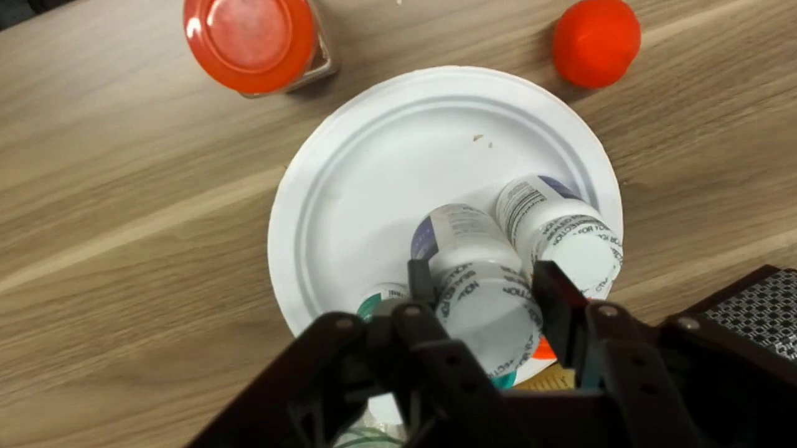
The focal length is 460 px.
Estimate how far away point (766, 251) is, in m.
0.32
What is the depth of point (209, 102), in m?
0.26
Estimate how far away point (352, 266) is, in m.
0.30
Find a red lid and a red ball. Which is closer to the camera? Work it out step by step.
Red lid: pixel (250, 36), depth ~ 15.3 cm
Red ball: pixel (596, 33), depth ~ 22.2 cm
Comparison: 15.3 < 22.2
Closer: red lid
